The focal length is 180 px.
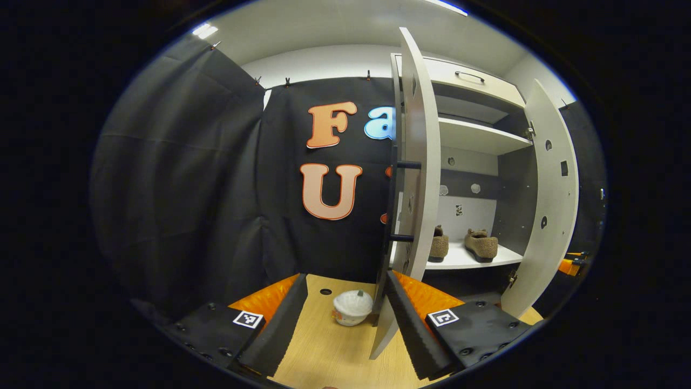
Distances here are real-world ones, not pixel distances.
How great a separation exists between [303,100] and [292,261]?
4.026 ft

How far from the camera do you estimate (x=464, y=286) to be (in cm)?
50.1

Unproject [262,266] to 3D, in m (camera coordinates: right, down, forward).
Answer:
(-0.514, 0.483, 0.914)

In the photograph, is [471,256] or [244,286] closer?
[471,256]

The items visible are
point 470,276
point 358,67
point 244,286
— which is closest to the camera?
point 470,276

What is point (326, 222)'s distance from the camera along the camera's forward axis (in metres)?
0.953

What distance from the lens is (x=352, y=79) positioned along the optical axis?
89.8 centimetres

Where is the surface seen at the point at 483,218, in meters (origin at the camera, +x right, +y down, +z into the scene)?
(0.642, 0.109, 0.607)

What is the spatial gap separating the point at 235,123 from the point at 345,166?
0.687m

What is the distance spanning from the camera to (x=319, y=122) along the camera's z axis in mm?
938

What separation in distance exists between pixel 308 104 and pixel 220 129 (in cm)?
58.9

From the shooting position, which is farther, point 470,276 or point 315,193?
point 315,193

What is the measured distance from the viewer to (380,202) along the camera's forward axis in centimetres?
88.4

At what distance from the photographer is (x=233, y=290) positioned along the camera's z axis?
0.682 m

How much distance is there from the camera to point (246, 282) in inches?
30.35

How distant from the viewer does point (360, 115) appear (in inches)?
35.01

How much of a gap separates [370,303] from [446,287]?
1.074 ft

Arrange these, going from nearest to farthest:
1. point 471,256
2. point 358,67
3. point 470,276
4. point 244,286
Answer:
point 471,256
point 470,276
point 244,286
point 358,67

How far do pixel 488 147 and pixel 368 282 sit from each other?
102.7 cm

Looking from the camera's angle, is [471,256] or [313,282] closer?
[471,256]

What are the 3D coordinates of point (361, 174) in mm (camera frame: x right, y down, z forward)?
(90, -138, 896)

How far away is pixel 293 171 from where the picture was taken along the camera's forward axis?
3.251ft

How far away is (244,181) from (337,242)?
644 millimetres
